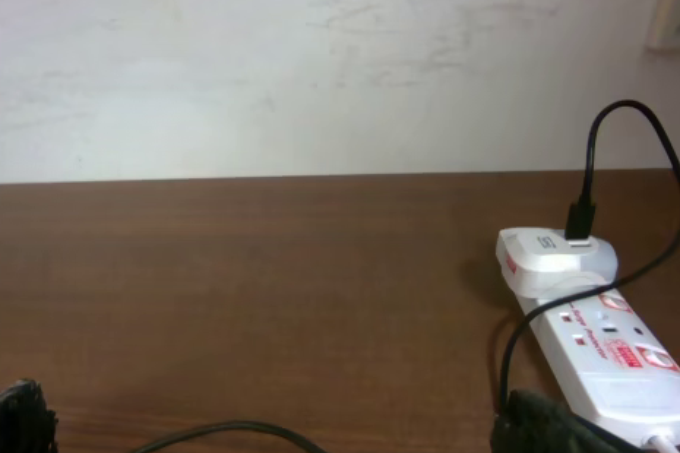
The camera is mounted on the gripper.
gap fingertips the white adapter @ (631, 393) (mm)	265
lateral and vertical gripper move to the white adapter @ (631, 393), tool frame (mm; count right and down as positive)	(197, 119)
